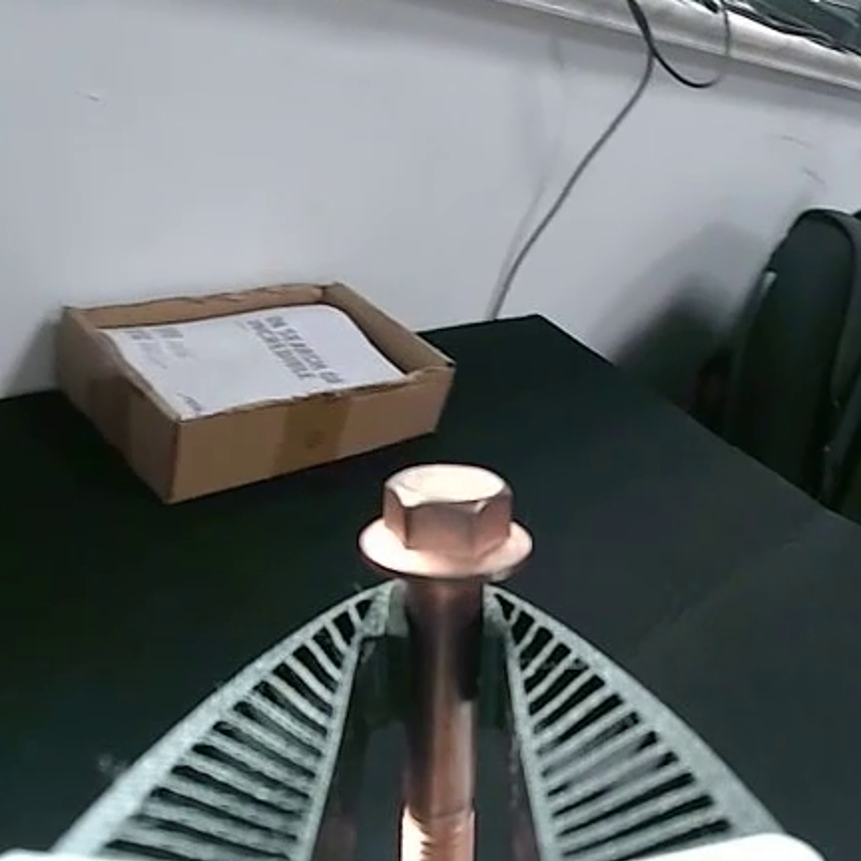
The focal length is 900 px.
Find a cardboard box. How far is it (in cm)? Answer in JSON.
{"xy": [184, 457], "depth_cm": 45.9}
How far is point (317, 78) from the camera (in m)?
0.552
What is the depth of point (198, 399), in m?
0.479
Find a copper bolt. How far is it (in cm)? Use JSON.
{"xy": [445, 537], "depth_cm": 11.9}
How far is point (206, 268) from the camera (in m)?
0.561
